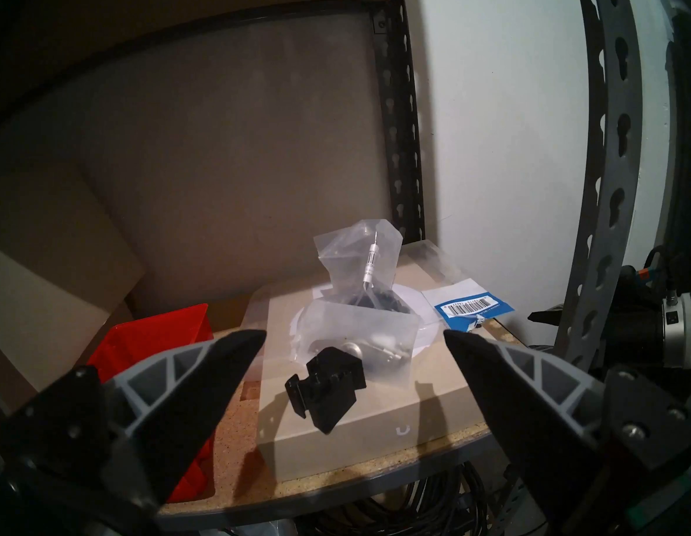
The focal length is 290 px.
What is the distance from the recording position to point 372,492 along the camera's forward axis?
7.17 inches

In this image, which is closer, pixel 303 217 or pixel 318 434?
pixel 318 434

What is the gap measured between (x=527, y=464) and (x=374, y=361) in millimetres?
132

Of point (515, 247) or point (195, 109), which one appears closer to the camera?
point (195, 109)

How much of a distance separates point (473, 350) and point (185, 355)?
0.090m

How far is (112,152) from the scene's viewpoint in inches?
12.85

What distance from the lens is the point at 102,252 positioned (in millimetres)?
293

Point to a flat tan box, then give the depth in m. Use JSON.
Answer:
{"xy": [347, 446], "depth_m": 0.174}

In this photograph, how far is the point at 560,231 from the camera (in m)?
0.550

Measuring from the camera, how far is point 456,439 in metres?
0.187

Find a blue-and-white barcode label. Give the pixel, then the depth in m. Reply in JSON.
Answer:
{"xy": [468, 308], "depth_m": 0.238}

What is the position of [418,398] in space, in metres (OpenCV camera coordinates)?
(0.045, 0.082, 0.174)

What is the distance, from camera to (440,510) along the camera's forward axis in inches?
14.74

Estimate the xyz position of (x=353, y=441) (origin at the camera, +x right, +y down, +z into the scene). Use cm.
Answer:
(0.5, 11.0, 17.3)

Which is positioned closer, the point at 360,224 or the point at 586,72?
the point at 360,224

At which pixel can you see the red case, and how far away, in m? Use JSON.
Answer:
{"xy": [153, 332], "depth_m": 0.261}

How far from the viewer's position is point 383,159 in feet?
1.364

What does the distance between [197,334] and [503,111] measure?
533 mm

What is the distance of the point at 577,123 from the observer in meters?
0.458

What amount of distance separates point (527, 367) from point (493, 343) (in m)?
0.014
